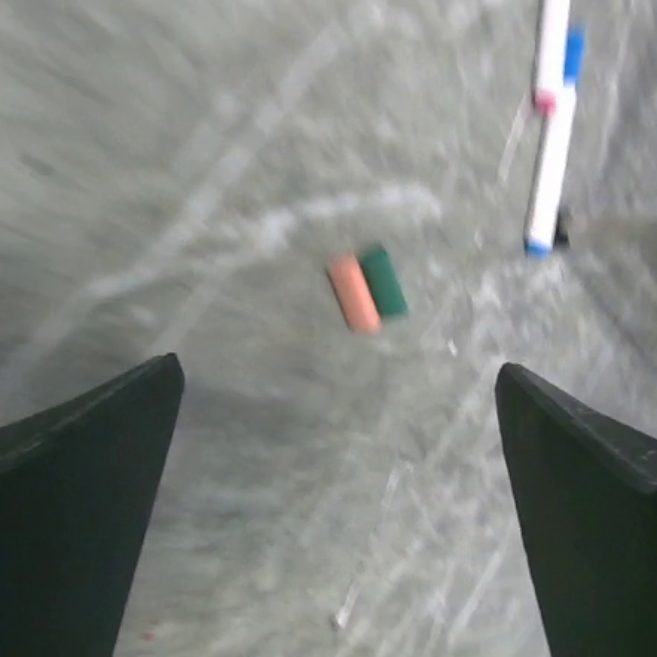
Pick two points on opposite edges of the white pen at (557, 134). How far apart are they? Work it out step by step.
True size ≈ 12.1 cm
Opposite edges: (536, 256), (575, 30)
Size in the image = √((575 - 536)² + (256 - 30)²) = 229 px
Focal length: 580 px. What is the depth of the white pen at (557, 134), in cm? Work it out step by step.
Distance from the camera = focal length · true size / size in the image = 580 · 12.1 / 229 = 30.6 cm
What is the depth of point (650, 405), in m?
0.487
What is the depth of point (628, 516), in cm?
7.6
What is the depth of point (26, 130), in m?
0.153
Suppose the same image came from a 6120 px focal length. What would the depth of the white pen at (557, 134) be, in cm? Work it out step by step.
Distance from the camera = focal length · true size / size in the image = 6120 · 12.1 / 229 = 323.4 cm
